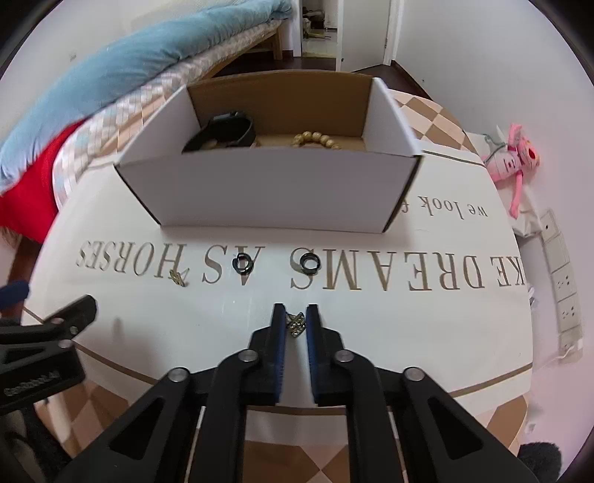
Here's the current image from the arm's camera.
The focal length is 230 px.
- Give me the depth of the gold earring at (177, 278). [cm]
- 14.8 cm
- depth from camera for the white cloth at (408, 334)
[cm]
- 12.5 cm
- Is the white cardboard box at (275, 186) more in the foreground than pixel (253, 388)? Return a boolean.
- False
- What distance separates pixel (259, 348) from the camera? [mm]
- 87 mm
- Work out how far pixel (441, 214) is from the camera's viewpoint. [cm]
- 16.5 cm
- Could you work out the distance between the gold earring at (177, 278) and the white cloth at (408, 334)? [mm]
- 160 mm
